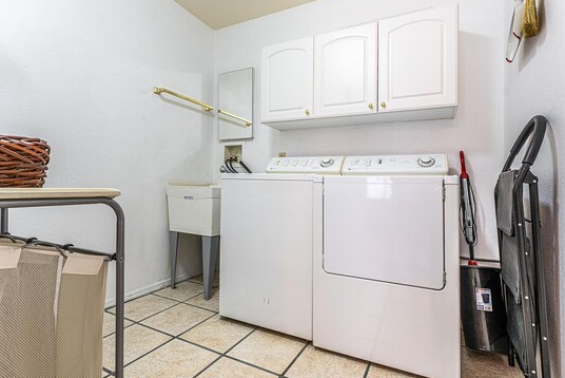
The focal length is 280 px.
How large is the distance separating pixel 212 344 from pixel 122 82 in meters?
1.87

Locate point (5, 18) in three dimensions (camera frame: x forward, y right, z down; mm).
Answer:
(1528, -1417, -872)

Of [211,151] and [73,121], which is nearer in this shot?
[73,121]

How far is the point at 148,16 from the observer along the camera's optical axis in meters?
2.25

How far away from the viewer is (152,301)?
6.96ft

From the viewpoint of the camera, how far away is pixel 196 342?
5.19 ft

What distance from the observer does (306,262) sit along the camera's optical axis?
156 centimetres

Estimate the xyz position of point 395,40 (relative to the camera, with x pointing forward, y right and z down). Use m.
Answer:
(1.68, 0.70, -0.90)

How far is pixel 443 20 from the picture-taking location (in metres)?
1.55

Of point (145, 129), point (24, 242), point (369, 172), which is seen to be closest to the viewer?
point (24, 242)

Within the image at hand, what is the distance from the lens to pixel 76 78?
1.82m

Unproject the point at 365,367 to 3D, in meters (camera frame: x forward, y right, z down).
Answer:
(1.35, 0.42, 0.91)

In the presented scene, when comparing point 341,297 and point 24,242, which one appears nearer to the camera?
point 24,242

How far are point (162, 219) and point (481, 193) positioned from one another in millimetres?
2401

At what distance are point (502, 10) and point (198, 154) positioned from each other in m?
2.54

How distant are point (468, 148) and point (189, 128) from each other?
226 cm

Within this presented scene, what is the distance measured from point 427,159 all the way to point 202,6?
2276mm

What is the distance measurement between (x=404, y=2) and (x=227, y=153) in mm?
1914

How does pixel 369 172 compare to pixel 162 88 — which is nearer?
pixel 369 172

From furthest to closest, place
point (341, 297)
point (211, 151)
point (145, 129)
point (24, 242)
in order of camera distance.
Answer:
point (211, 151) > point (145, 129) > point (341, 297) > point (24, 242)

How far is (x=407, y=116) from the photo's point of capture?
1845mm

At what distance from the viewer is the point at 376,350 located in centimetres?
134

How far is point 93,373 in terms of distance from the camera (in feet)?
2.81
